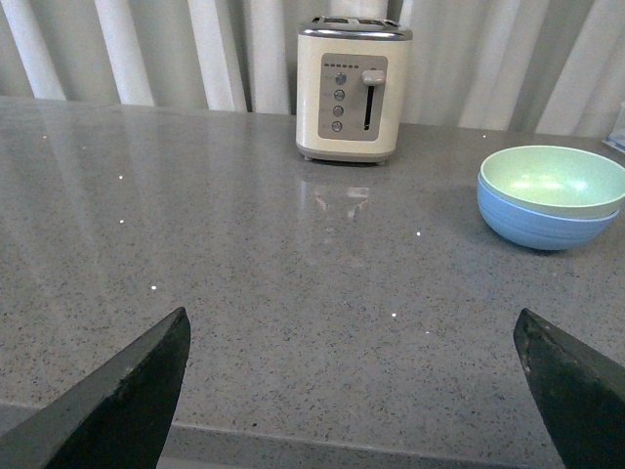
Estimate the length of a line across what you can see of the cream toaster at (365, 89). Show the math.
True size ≈ 14.6 cm
Edge pixels: (297, 86), (403, 92)
Size in the image = sqrt((403 - 297)^2 + (92 - 86)^2) = 106 px
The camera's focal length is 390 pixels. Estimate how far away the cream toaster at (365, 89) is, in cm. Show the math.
Depth = focal length * true size / size in the image = 390 * 14.6 / 106 = 53.7 cm
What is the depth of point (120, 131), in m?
0.723
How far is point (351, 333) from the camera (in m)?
0.304
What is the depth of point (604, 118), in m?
0.738
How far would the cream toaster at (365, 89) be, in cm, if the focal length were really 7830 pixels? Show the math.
Depth = focal length * true size / size in the image = 7830 * 14.6 / 106 = 1078.5 cm
